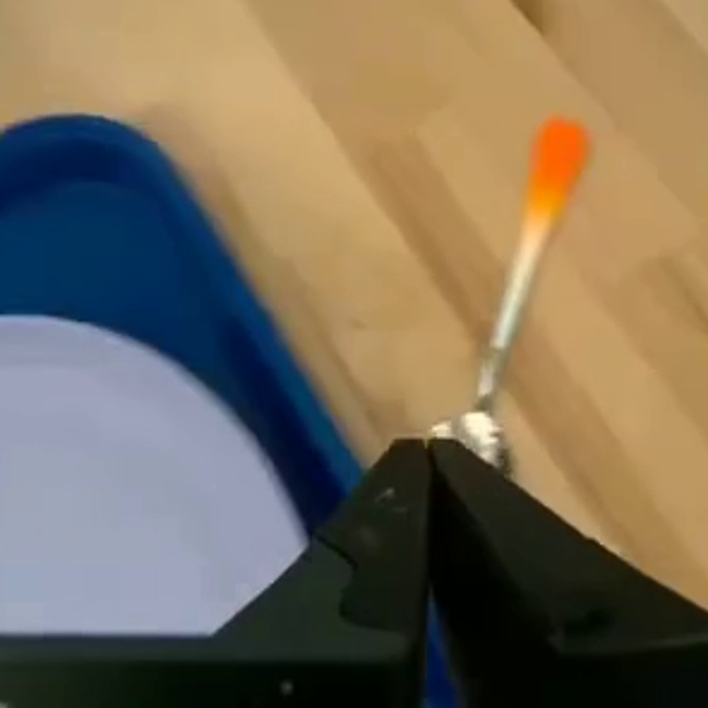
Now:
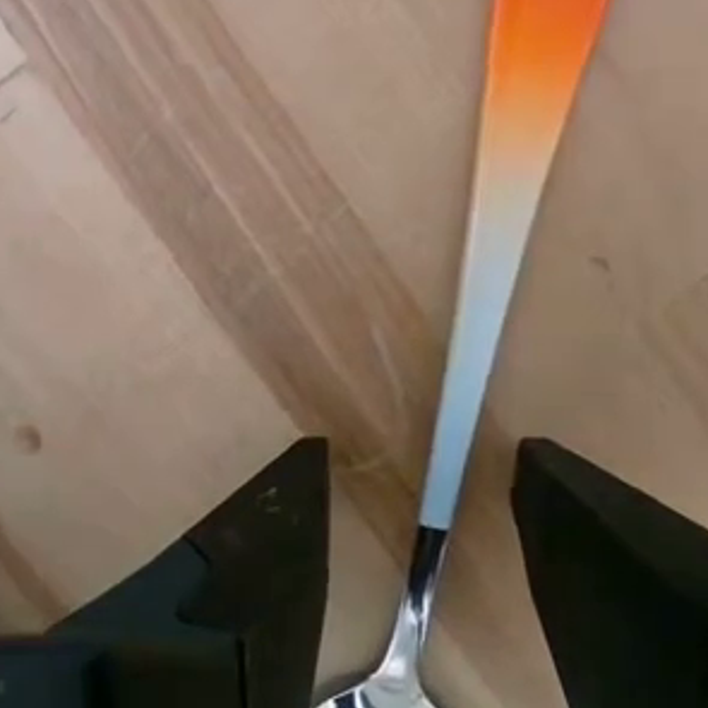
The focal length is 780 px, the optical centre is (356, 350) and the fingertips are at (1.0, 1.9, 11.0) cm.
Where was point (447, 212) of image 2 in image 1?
[513, 245]
